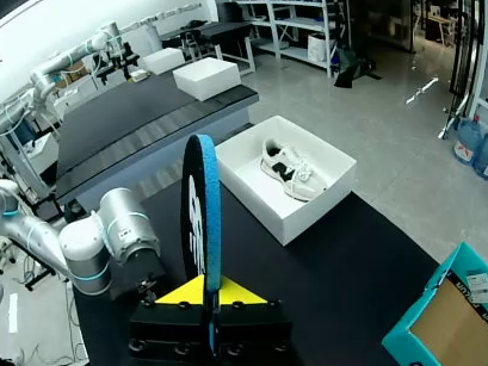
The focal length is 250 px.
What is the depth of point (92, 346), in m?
0.57
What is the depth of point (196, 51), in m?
3.40
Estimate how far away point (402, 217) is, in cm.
137.4
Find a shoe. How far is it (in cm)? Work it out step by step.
Position in the image: (302, 183)
Endpoints: (280, 180), (303, 157)
Apparent size = sqrt((303 - 280)^2 + (180 - 157)^2) = 33 px
Actual size: about 10.8 cm
Depth = focal length * actual size / apparent size = 250 * 10.8 / 33 = 81.8 cm
